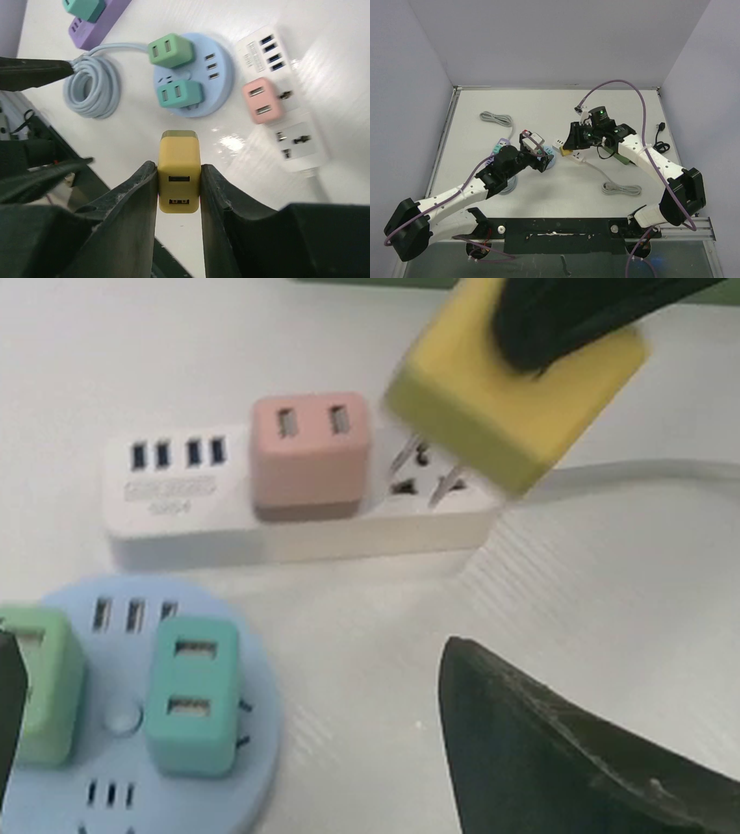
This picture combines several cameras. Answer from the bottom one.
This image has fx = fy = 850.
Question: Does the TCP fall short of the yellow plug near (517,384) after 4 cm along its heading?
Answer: Yes.

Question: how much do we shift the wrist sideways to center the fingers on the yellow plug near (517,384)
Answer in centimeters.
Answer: 5.8 cm right.

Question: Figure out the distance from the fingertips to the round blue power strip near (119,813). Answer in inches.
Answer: 5.8 in.

